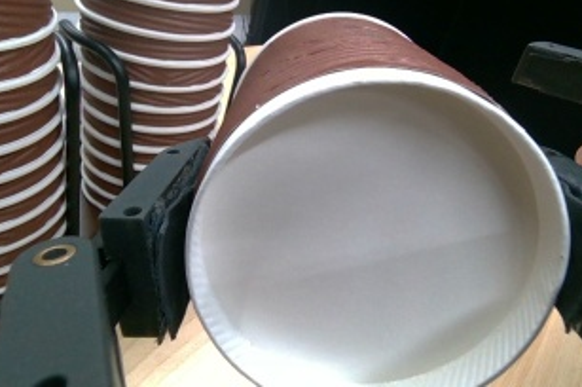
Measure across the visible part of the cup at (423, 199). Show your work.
Real span ≈ 6.4 cm
Opposite edges: (196, 199), (562, 199)
Span in pixels = 562 - 196 = 366 px
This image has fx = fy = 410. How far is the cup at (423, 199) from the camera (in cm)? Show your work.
Depth = focal length × real span / span in pixels = 410 × 6.4 / 366 = 7.2 cm
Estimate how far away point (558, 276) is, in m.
0.073
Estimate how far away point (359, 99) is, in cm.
6.9
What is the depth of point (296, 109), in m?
0.069
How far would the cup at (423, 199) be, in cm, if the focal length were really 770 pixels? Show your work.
Depth = focal length × real span / span in pixels = 770 × 6.4 / 366 = 13.5 cm
